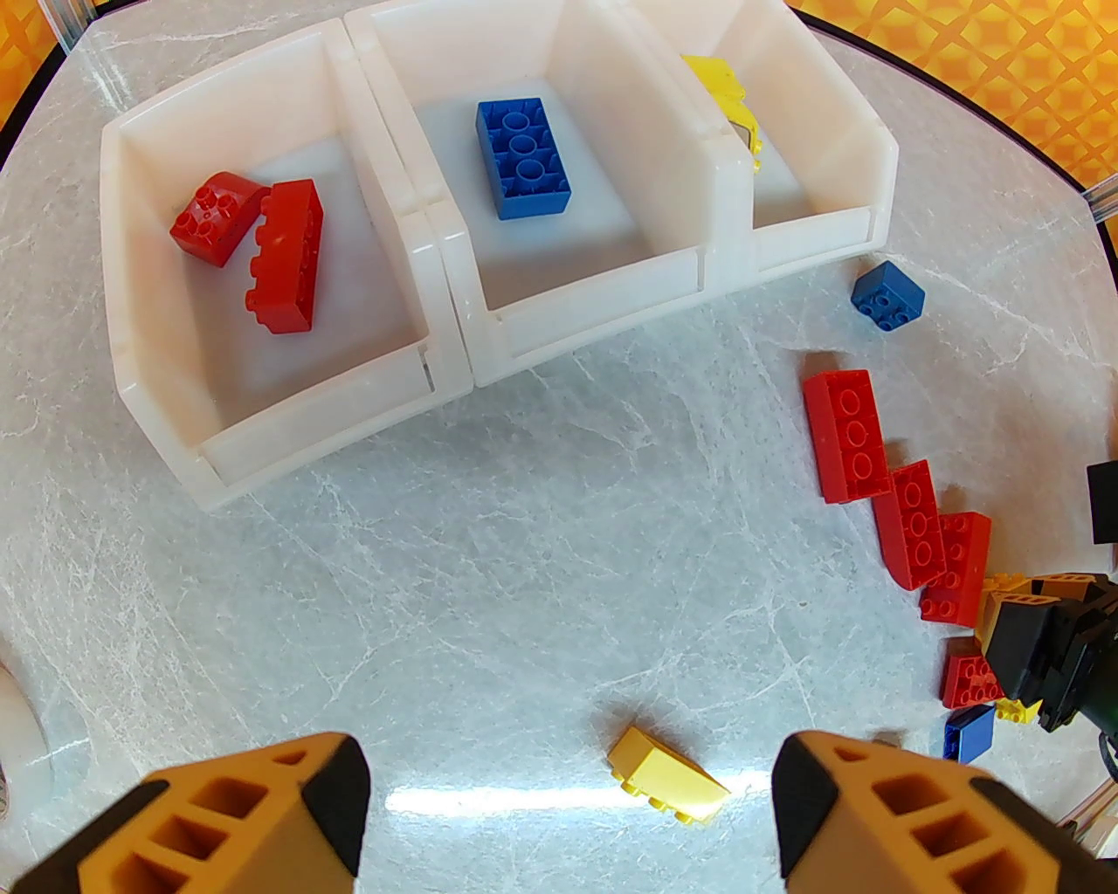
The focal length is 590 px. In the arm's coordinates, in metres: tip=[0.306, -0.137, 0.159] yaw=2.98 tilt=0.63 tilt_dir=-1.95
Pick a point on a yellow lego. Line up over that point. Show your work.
Yellow lego: pixel (650, 771)
Going straight down, the gripper lands at: (469, 627)
Offset right in the picture ≈ 0.070 m
Offset up in the picture ≈ -0.061 m
Picture right, in the arm's axes = (cos(yaw), sin(yaw)) = (cos(2.98), sin(2.98)) = (-0.987, 0.161)
Picture up, in the arm's axes = (-sin(yaw), cos(yaw)) = (-0.161, -0.987)
Move = offset right × picture right + offset up × picture up = 0.070 × (-0.987, 0.161) + (-0.061) × (-0.161, -0.987) = (-0.059, 0.071) m
Target = tip + move = (0.306, -0.137) + (-0.059, 0.071) = (0.247, -0.066) m
Length of the move = √((-0.059)² + 0.071²) = 0.092 m
Lined up to begin with (within 0.02 m)? 0.092 ≥ 0.02, so no
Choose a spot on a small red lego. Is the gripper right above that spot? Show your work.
Small red lego: pixel (285, 268)
Going straight down, the gripper lands at: (469, 627)
Offset right in the picture ≈ -0.083 m
Offset up in the picture ≈ 0.143 m
Picture right, in the arm's axes = (cos(yaw), sin(yaw)) = (cos(2.98), sin(2.98)) = (-0.987, 0.161)
Picture up, in the arm's axes = (-sin(yaw), cos(yaw)) = (-0.161, -0.987)
Move = offset right × picture right + offset up × picture up = -0.083 × (-0.987, 0.161) + 0.143 × (-0.161, -0.987) = (0.059, -0.155) m
Target = tip + move = (0.306, -0.137) + (0.059, -0.155) = (0.365, -0.292) m
Length of the move = √(0.059² + (-0.155)²) = 0.166 m
Lined up (within 0.02 m)? 0.166 ≥ 0.02, so no
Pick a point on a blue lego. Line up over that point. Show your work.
Blue lego: pixel (526, 172)
Going straight down, the gripper lands at: (469, 627)
Offset right in the picture ≈ 0.018 m
Offset up in the picture ≈ 0.205 m
Picture right, in the arm's axes = (cos(yaw), sin(yaw)) = (cos(2.98), sin(2.98)) = (-0.987, 0.161)
Picture up, in the arm's axes = (-sin(yaw), cos(yaw)) = (-0.161, -0.987)
Move = offset right × picture right + offset up × picture up = 0.018 × (-0.987, 0.161) + 0.205 × (-0.161, -0.987) = (-0.051, -0.199) m
Target = tip + move = (0.306, -0.137) + (-0.051, -0.199) = (0.255, -0.336) m
Length of the move = √((-0.051)² + (-0.199)²) = 0.205 m
Lined up to begin with (within 0.02 m)? 0.205 ≥ 0.02, so no
